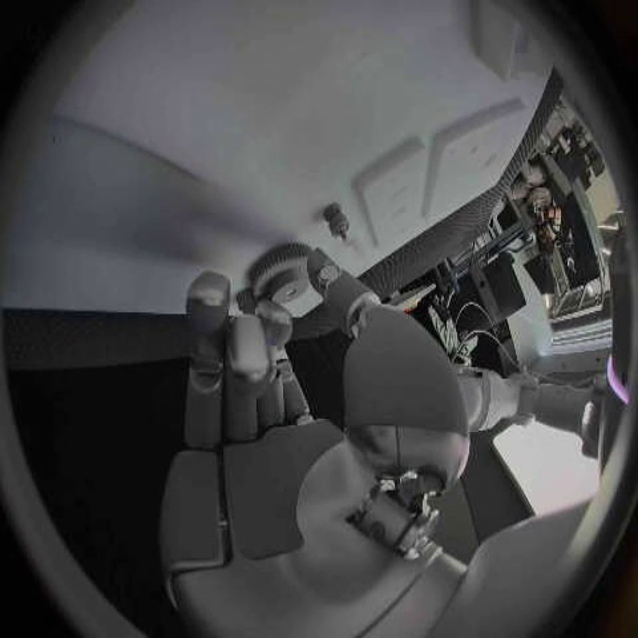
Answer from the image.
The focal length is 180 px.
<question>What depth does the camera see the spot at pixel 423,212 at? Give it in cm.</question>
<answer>16.5</answer>
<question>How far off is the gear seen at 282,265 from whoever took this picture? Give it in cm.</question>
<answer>12.8</answer>
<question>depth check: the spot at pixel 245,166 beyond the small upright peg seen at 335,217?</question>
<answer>no</answer>
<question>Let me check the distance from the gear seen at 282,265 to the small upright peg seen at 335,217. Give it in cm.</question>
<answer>4.7</answer>
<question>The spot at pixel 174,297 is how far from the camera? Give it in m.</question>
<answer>0.110</answer>
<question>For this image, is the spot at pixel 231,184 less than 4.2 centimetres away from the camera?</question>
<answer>no</answer>
